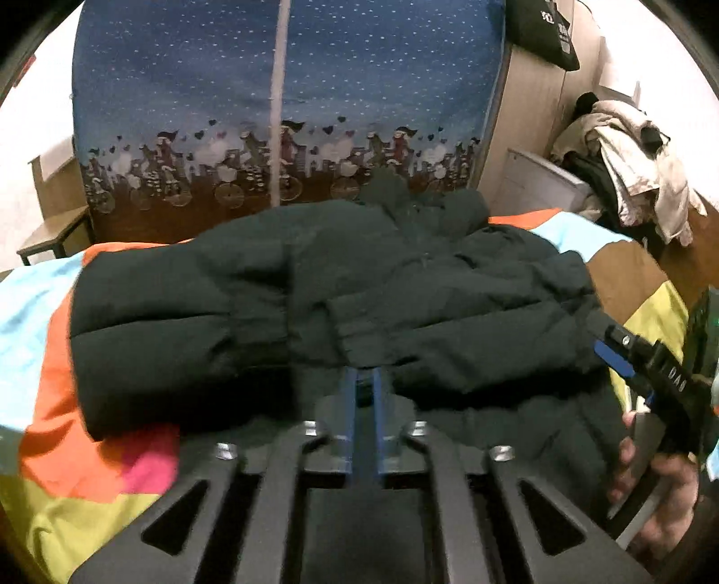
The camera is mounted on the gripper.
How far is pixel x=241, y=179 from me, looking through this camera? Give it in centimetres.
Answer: Depth: 72.0 centimetres.
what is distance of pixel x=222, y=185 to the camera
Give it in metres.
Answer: Around 0.719 metres.
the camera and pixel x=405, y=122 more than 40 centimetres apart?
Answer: Yep
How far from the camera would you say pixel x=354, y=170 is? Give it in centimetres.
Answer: Around 80.8 centimetres.
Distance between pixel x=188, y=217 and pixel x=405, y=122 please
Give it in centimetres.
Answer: Around 77.1 centimetres.
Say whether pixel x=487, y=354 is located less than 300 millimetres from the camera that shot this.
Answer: Yep
